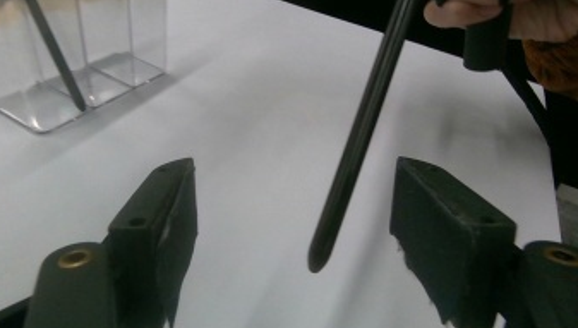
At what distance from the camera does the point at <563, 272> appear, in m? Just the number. 0.064
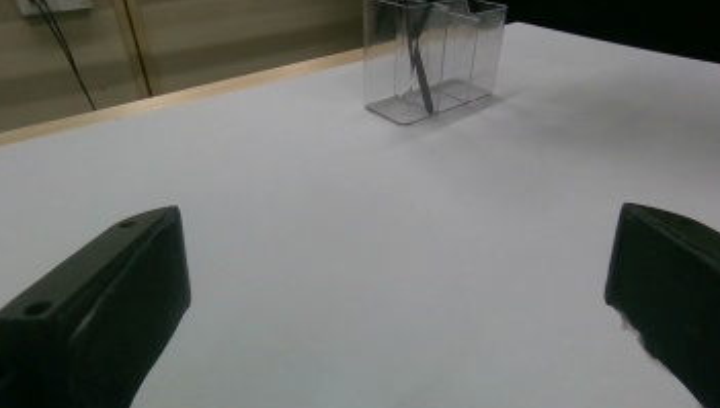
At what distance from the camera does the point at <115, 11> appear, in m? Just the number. 1.263
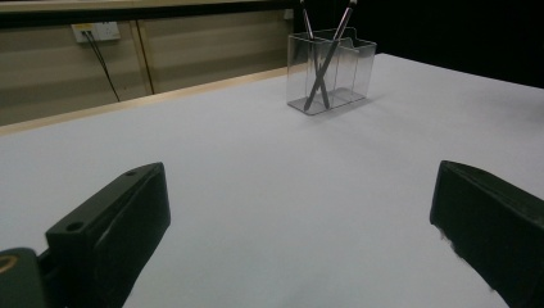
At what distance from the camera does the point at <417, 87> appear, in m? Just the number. 0.494
